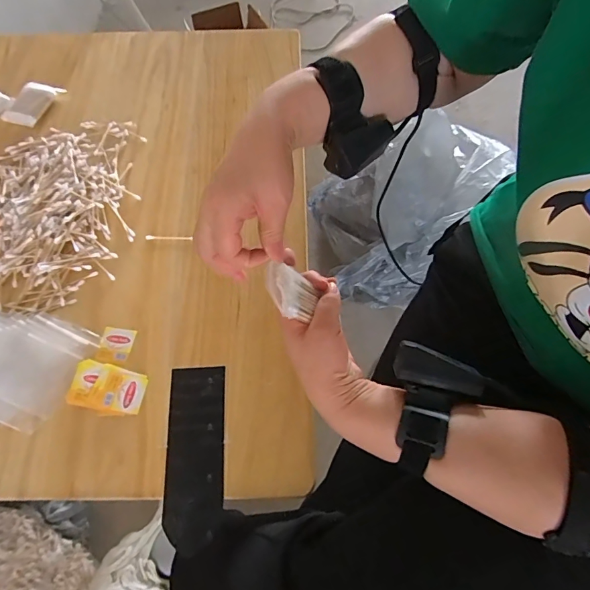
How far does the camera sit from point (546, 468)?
278 millimetres

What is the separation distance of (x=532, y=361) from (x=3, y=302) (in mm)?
597

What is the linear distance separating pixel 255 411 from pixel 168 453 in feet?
0.327

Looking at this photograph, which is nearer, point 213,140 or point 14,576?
point 213,140

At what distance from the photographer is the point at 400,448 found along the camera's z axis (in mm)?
316

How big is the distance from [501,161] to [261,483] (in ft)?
3.171

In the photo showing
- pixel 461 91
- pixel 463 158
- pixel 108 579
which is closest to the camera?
pixel 461 91

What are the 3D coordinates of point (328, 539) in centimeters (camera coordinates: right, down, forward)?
(3.0, 21.5, 35.2)

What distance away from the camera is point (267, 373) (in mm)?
461

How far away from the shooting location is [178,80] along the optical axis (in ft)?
2.232

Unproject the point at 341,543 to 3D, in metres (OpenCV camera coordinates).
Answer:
(0.041, 0.217, 0.350)

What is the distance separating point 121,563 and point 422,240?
0.846 m

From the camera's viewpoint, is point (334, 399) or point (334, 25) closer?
point (334, 399)

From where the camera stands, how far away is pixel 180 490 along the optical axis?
41.1 centimetres

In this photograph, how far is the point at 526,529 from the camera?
0.285m

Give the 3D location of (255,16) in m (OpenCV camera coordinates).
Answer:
(-0.100, -0.700, 1.008)

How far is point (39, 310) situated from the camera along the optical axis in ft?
1.629

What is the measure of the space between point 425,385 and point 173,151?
50.6 cm

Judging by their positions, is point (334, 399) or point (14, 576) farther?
point (14, 576)

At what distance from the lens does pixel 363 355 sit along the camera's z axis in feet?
3.281

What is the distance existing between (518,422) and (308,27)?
64.94 inches

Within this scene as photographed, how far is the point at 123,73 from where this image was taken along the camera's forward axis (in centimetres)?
68.4

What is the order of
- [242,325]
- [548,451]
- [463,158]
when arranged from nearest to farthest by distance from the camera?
1. [548,451]
2. [242,325]
3. [463,158]
